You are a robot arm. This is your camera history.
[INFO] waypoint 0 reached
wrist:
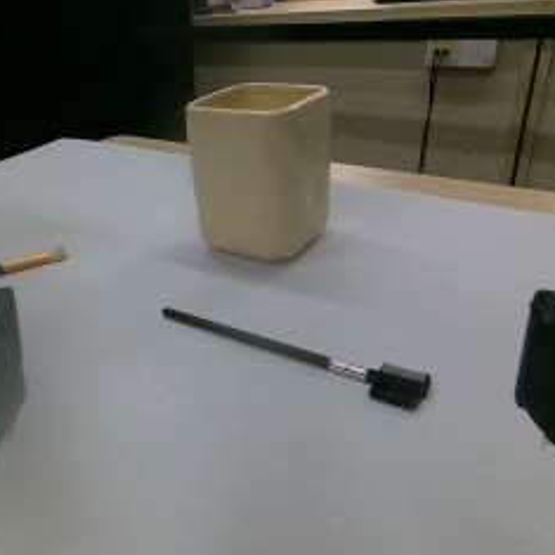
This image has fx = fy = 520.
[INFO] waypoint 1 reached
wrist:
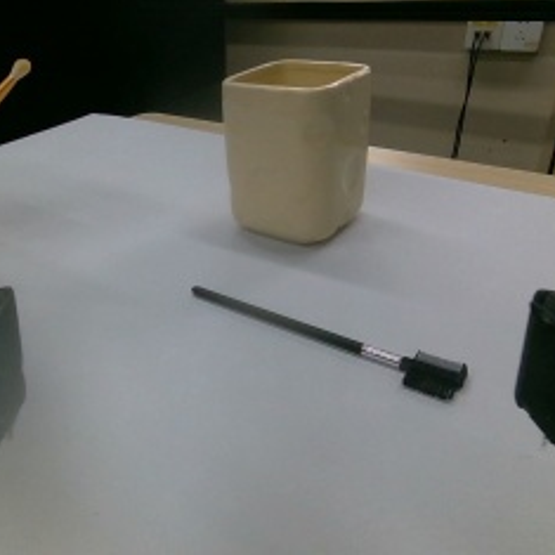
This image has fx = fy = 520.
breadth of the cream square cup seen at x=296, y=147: 9.8 centimetres
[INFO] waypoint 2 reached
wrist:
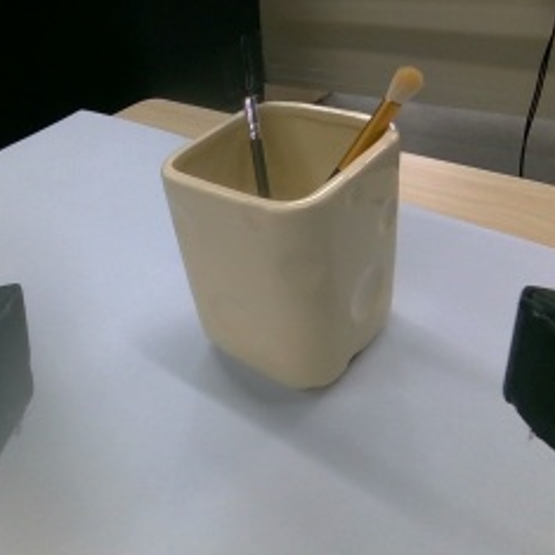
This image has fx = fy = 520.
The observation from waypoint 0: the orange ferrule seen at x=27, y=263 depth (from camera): 40.0 centimetres
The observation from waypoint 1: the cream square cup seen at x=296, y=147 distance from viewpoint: 32.2 centimetres
